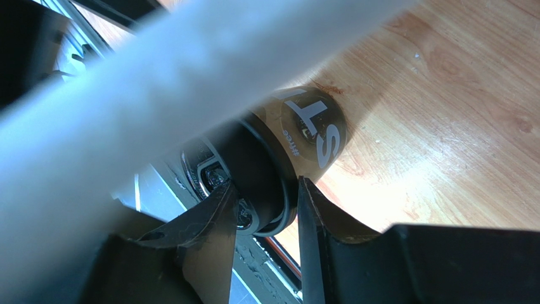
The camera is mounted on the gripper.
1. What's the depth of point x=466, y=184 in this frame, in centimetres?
It's 16.9 centimetres away.
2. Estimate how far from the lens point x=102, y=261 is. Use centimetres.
The camera is 3.5 centimetres from point x=102, y=261.
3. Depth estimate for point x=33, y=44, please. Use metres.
Maybe 0.116 metres.
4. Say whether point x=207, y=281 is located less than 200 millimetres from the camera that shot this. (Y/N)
Y.
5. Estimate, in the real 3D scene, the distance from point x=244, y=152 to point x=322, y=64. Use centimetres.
About 10.6 centimetres, straight-line.
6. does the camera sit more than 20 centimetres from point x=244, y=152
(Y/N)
N.
